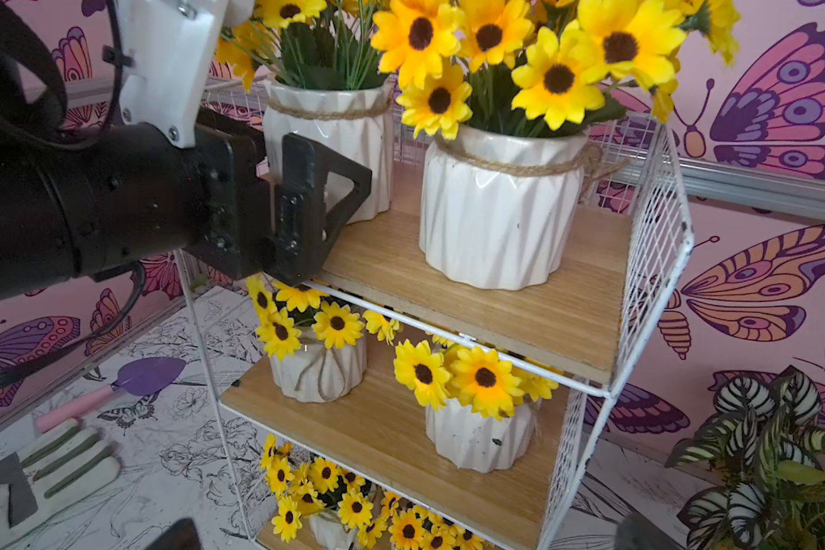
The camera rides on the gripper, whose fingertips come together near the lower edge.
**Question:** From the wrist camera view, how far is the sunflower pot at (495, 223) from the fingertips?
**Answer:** 16.0 cm

